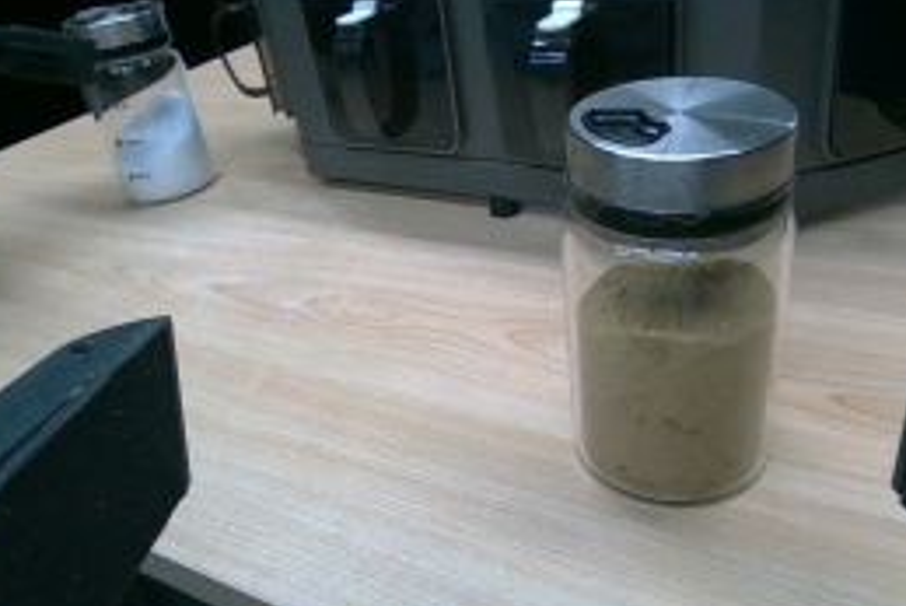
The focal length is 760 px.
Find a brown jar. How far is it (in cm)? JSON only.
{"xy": [680, 295], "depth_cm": 17.8}
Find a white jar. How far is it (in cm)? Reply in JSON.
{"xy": [141, 99], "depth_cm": 42.4}
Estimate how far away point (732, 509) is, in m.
0.21
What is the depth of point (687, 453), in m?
0.20
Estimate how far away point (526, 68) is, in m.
0.32
